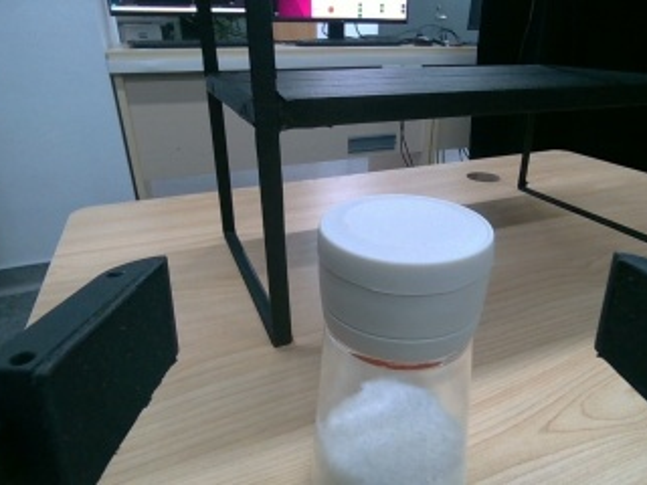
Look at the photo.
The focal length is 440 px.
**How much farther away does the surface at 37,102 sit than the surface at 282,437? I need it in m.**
1.245

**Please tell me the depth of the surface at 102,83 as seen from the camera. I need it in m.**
1.527

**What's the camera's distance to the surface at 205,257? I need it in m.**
0.464

